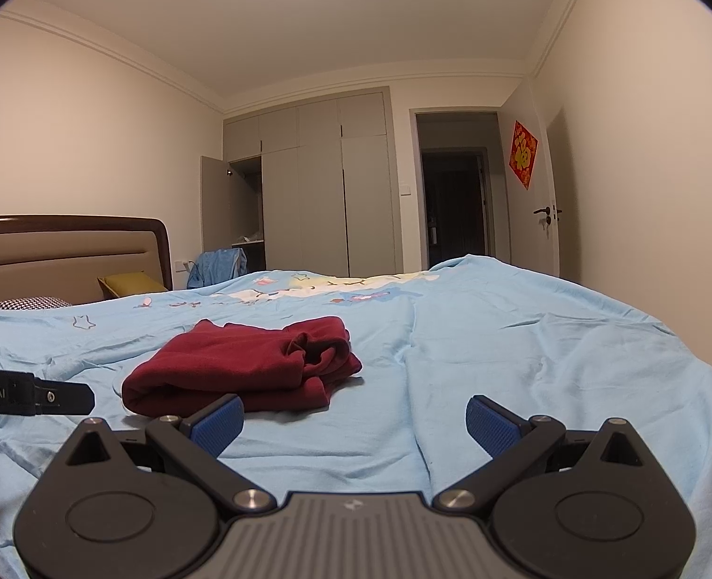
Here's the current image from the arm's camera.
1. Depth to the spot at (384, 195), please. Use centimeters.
314.4 centimeters.
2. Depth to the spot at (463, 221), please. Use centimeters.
456.8 centimeters.
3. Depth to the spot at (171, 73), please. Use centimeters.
251.3 centimeters.
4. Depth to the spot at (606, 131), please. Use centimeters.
159.2 centimeters.
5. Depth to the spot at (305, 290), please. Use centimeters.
135.1 centimeters.
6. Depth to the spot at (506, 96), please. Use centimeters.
276.0 centimeters.
